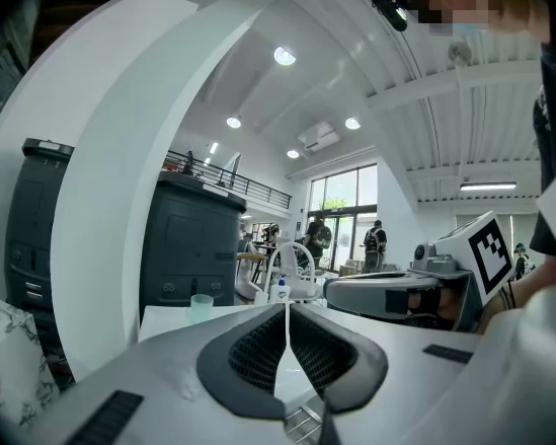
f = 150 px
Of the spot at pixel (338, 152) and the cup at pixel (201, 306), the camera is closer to the cup at pixel (201, 306).
